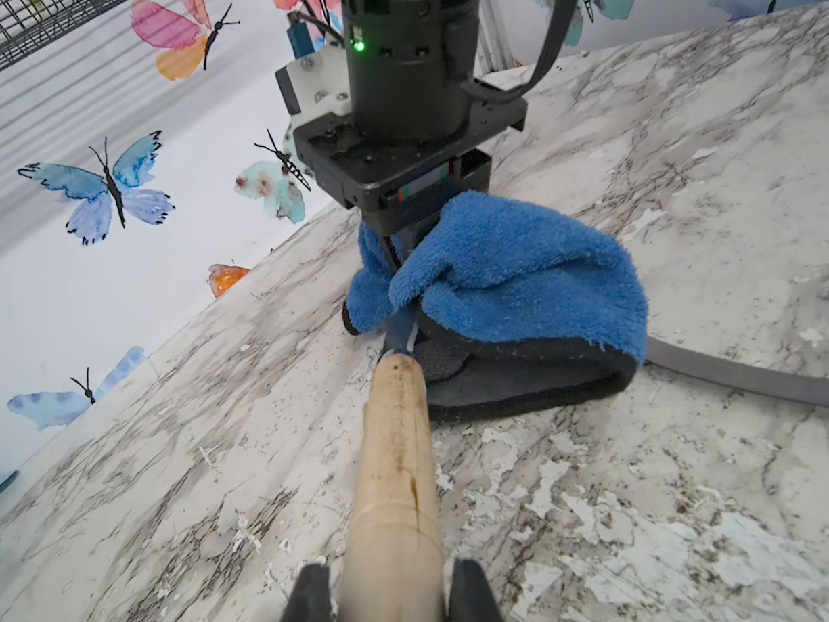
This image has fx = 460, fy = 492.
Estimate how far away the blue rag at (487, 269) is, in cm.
19.5
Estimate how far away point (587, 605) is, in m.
0.16
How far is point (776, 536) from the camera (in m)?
0.15
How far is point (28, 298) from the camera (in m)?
0.47
